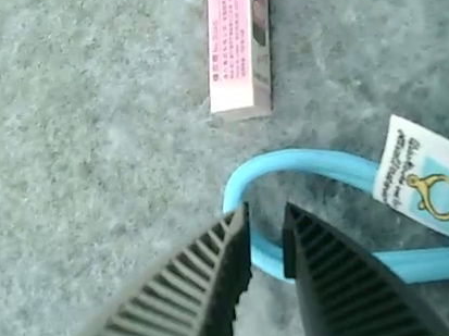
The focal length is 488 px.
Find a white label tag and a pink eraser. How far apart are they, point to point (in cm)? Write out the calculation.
White label tag: pixel (436, 189), depth ~ 12.3 cm
Pink eraser: pixel (237, 42), depth ~ 14.9 cm
Difference in the image plane ~ 6.8 cm
Depth difference = 14.9 - 12.3 = 2.6 cm
Distance = sqrt(difference in the image plane**2 + depth difference**2) = sqrt(6.8**2 + 2.6**2) = 7.3 cm
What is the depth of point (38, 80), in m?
0.20
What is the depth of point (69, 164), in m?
0.18
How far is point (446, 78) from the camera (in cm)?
13.9
